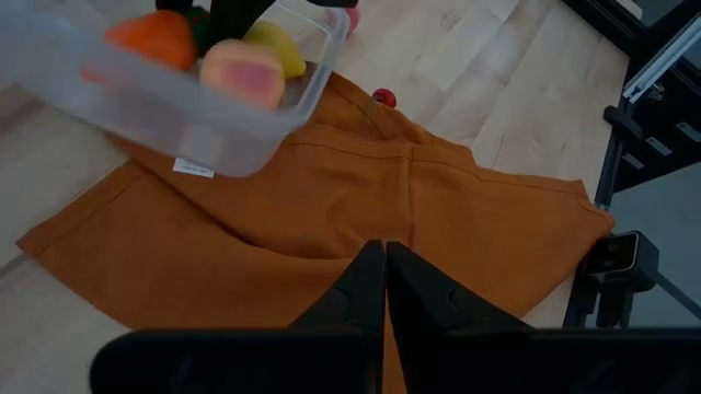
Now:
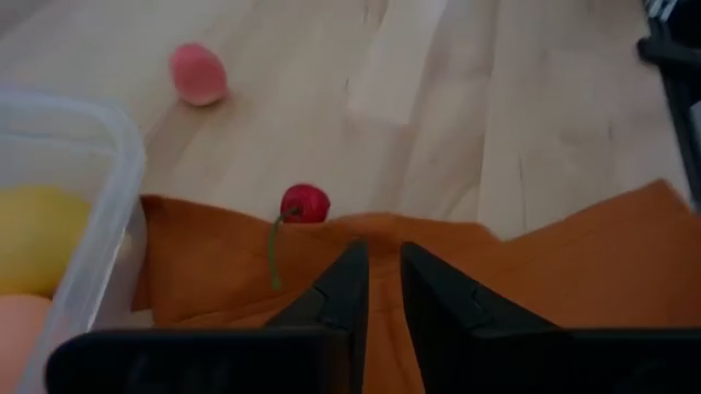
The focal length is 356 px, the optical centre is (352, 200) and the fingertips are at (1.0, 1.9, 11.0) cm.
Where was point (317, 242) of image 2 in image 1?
[389, 115]
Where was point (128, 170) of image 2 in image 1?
[338, 40]
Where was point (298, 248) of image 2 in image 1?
[379, 114]
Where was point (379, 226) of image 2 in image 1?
[416, 128]
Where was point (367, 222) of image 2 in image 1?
[411, 124]
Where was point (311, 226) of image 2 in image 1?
[388, 107]
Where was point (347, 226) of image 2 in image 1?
[403, 119]
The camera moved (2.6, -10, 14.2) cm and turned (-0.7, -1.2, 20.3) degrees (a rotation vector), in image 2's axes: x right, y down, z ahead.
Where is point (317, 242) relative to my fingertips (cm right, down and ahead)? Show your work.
Match in image 1: (389, 115)
Lens distortion: small
Without the rotation = (389, 115) rotated by (0.7, 1.2, -20.3) degrees = (364, 101)
Parallax in y = 101 - 242 = -141 px
Pixels from centre = 101 - 200 = -99 px
Depth = (focal length * move down - pixels from centre * move ahead) / parallax = (356 * (-10) - (-99) * 14.2) / (-141) = (-3560 - (-1405.8)) / (-141) = -2154.2 / (-141) = 15.3 cm
Right of the camera = (x - centre x) * depth / focal length = (317 - 352) * 15.3 / 356 = -1.5 cm
Down from the camera = (y - centre y) * depth / focal length = (242 - 200) * 15.3 / 356 = 1.8 cm
From the fingertips = (right, down, depth) - fingertips = (-1.5, 1.8, 15.3) - (1.0, 1.9, 11.0) = (-2.5, -0.1, 4.3) cm
Between the fingers? no
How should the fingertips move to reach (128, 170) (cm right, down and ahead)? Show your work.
Match in image 1: (338, 40)
Lens distortion: small
Without the rotation = (338, 40) rotated by (0.7, 1.2, -20.3) degrees = (290, 49)
Parallax in x = 290 - 128 = 162 px
Pixels from centre = 290 - 352 = -62 px
Depth = (focal length * move right - pixels from centre * move ahead) / parallax = (356 * 2.6 - (-62) * 14.2) / 162 = (925.6 - (-880.4)) / 162 = 1806 / 162 = 11.1 cm
Right of the camera = (x - centre x) * depth / focal length = (128 - 352) * 11.1 / 356 = -7.0 cm
Down from the camera = (y - centre y) * depth / focal length = (170 - 200) * 11.1 / 356 = -0.9 cm
From the fingertips = (right, down, depth) - fingertips = (-7.0, -0.9, 11.1) - (1.0, 1.9, 11.0) = (-8.0, -2.8, 0.1) cm
Between the fingers? no
